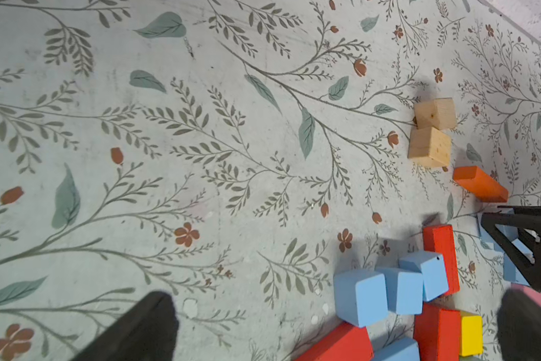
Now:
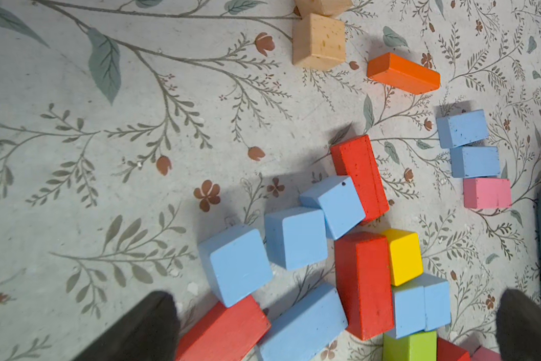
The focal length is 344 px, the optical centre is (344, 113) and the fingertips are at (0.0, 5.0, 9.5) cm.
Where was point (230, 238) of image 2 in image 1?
[364, 276]
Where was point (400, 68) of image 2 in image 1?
[482, 180]
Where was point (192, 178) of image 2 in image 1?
[338, 225]
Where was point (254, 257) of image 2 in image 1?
[379, 296]
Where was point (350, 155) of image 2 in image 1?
[438, 237]
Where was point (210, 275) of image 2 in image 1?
[343, 301]
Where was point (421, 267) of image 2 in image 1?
[480, 347]
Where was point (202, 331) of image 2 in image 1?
[333, 342]
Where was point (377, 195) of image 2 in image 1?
[453, 276]
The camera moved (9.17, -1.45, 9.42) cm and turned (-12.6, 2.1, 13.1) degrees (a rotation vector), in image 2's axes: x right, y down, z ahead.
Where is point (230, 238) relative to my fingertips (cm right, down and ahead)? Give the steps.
In image 1: (364, 276)
Lens distortion: small
Corrected for the turn = (364, 276) rotated by (12.6, -2.1, -13.1) degrees = (376, 185)
Shift in x = 376 − 230 = 146 px
Pixels from centre = 376 − 344 = 32 px
Depth = (focal length × move right − pixels from centre × move ahead) ÷ shift = (344 × 9.17 − 32 × 9.42) ÷ 146 = (3154.48 − 301.44) ÷ 146 = 2853.04 ÷ 146 = 19.5 cm
Right of the camera ≈ -6.4 cm
Down from the camera ≈ 6.7 cm
From the fingertips = (right, down, depth) − fingertips = (-6.4, 6.7, 19.5) − (0.0, 5.0, 9.5) = (-6.4, 1.7, 10.0) cm
Between the fingers? no
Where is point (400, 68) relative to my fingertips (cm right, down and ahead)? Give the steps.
In image 1: (482, 180)
Lens distortion: small
Corrected for the turn = (482, 180) rotated by (12.6, -2.1, -13.1) degrees = (469, 73)
Shift in x = 469 − 400 = 69 px
Pixels from centre = 469 − 344 = 125 px
Depth = (focal length × move right − pixels from centre × move ahead) ÷ shift = (344 × 9.17 − 125 × 9.42) ÷ 69 = (3154.48 − 1177.5) ÷ 69 = 1976.98 ÷ 69 = 28.7 cm
Right of the camera ≈ 4.7 cm
Down from the camera ≈ -3.5 cm
From the fingertips = (right, down, depth) − fingertips = (4.7, -3.5, 28.7) − (0.0, 5.0, 9.5) = (4.7, -8.5, 19.2) cm
Between the fingers? no
